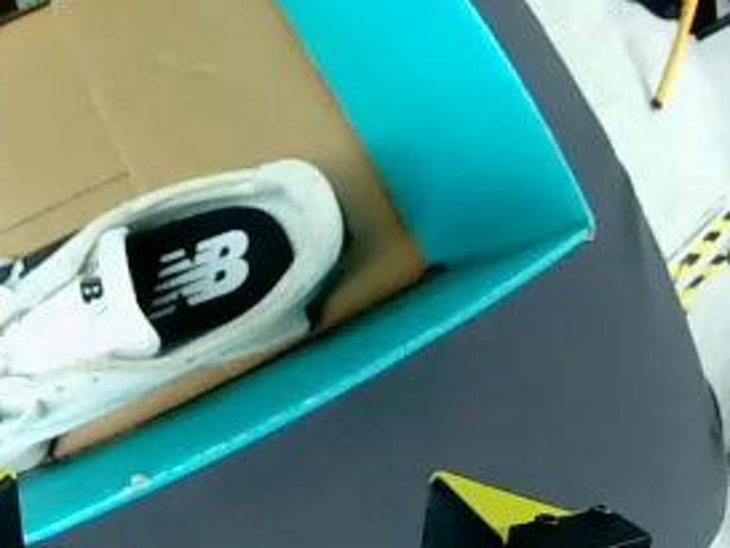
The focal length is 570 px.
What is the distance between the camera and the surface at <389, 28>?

27.2 cm

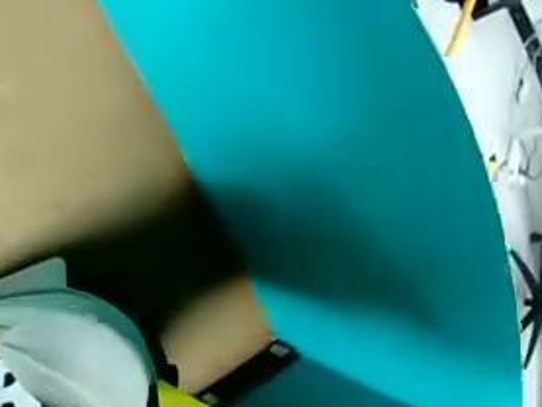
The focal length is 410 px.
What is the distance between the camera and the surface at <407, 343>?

12.3 cm

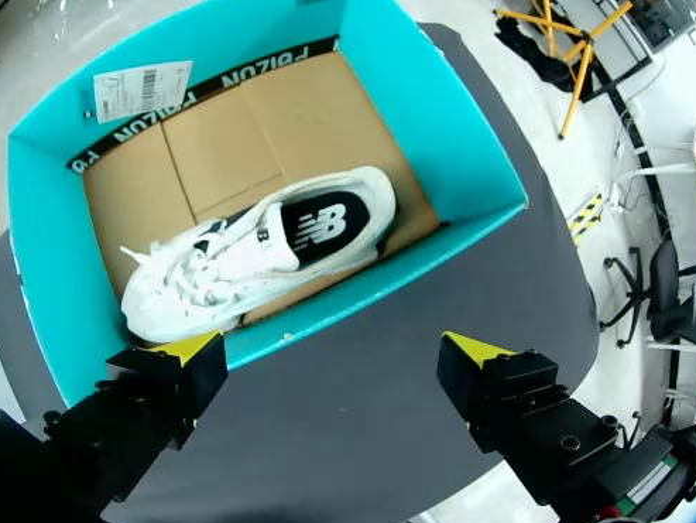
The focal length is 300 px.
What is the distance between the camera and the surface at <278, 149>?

31.9 cm

